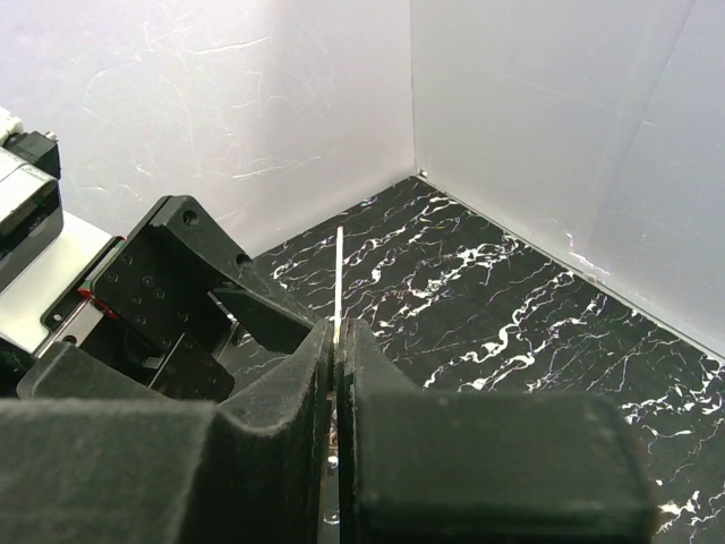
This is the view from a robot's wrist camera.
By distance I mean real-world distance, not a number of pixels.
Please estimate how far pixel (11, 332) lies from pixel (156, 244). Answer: 0.064 metres
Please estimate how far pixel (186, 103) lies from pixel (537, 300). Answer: 0.572 metres
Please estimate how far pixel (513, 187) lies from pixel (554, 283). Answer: 0.180 metres
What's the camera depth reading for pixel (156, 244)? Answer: 0.204 metres
